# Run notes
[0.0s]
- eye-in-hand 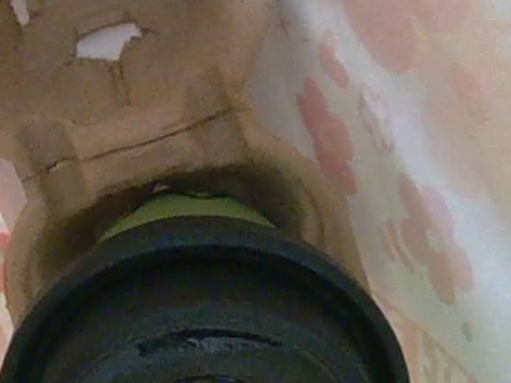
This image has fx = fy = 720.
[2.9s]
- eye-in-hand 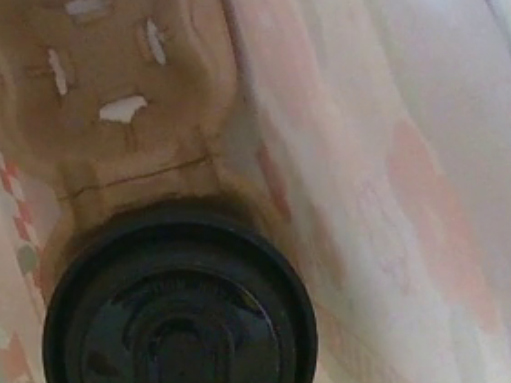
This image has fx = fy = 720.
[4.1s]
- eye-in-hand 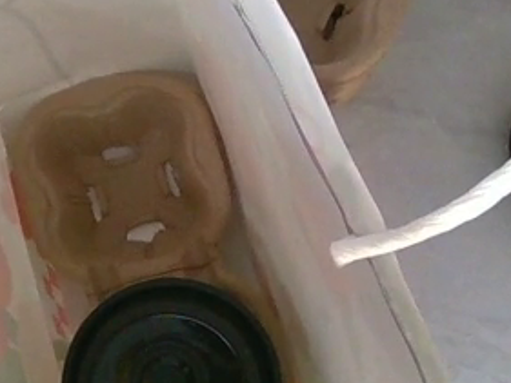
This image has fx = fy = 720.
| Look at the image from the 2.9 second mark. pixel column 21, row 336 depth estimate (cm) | 26.4 |
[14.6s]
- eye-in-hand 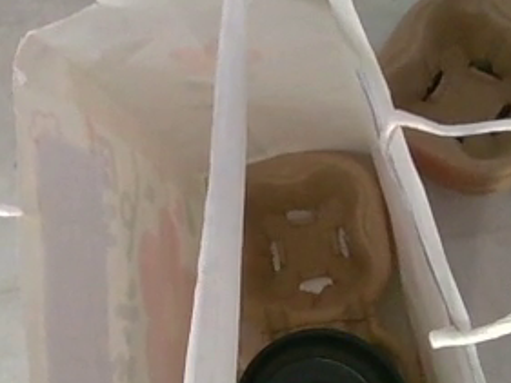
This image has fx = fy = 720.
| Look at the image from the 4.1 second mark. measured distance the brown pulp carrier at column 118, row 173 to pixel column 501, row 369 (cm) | 23.9 |
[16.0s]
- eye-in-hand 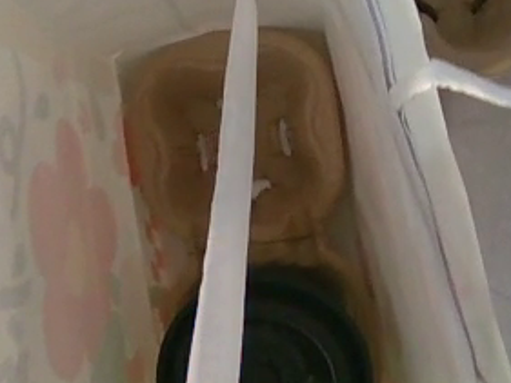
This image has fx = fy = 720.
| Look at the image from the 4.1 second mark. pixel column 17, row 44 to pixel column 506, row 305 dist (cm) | 29.2 |
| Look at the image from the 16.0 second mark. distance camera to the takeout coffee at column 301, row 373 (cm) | 28.0 |
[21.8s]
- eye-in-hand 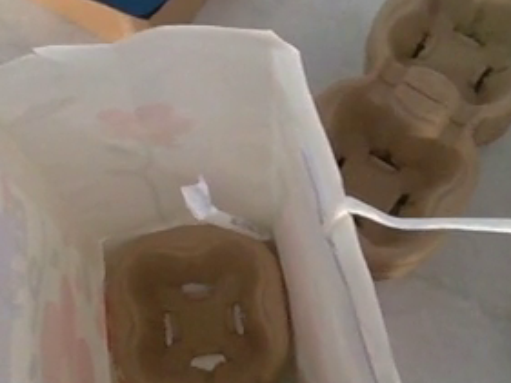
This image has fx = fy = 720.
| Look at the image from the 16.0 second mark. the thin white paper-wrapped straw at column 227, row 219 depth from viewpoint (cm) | 13.6 |
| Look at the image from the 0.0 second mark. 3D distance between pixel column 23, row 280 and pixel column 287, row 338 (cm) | 11.0 |
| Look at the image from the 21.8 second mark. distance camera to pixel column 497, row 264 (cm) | 49.1 |
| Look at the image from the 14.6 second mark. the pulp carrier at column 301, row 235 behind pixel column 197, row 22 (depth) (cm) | 21.4 |
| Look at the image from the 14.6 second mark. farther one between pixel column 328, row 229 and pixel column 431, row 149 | pixel column 328, row 229 |
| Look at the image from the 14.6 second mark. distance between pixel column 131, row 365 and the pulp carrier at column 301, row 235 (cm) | 22.2 |
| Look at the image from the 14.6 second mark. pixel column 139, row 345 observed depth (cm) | 30.5 |
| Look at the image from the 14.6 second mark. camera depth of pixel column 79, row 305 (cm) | 26.3 |
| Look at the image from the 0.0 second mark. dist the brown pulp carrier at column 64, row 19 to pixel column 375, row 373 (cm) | 15.7 |
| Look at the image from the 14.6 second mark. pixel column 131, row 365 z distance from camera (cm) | 29.1 |
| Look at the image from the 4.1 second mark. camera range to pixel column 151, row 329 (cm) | 27.3 |
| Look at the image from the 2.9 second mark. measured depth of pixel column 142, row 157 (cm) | 29.1 |
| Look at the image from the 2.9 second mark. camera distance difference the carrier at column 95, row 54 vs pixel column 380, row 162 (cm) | 15.5 |
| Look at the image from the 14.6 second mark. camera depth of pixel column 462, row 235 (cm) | 47.7 |
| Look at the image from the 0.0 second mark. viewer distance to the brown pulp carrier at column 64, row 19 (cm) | 23.6 |
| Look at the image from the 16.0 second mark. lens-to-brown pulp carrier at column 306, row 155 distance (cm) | 37.8 |
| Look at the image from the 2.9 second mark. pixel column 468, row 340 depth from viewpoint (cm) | 15.8 |
